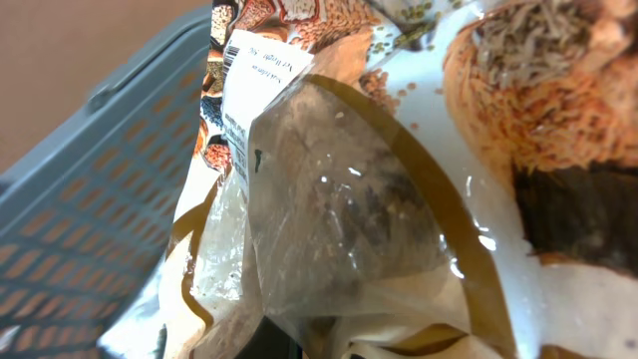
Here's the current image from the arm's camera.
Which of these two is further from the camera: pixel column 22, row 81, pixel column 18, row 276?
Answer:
Pixel column 22, row 81
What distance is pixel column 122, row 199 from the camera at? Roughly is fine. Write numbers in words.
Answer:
Thirty-five centimetres
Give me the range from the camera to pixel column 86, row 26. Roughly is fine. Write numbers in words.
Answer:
Forty-five centimetres
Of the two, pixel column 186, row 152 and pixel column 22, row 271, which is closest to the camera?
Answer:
Pixel column 22, row 271
